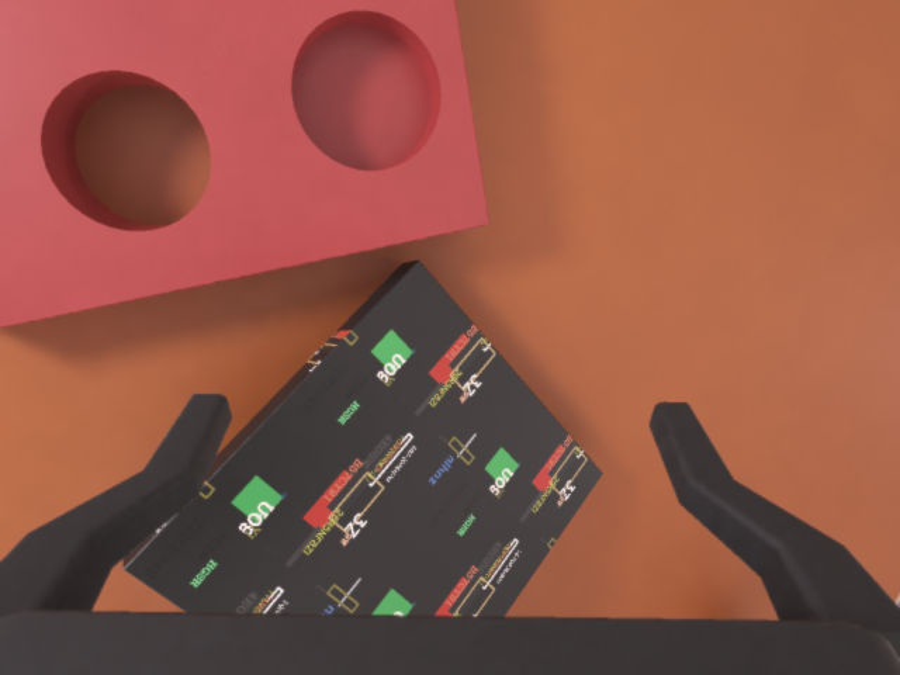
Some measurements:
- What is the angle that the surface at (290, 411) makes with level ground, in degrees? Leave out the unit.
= 19
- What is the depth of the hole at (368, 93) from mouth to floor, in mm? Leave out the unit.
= 17
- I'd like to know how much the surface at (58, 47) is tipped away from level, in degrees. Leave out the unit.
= 0
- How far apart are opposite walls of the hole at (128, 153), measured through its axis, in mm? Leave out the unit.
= 51
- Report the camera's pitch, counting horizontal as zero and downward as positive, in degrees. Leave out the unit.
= 70
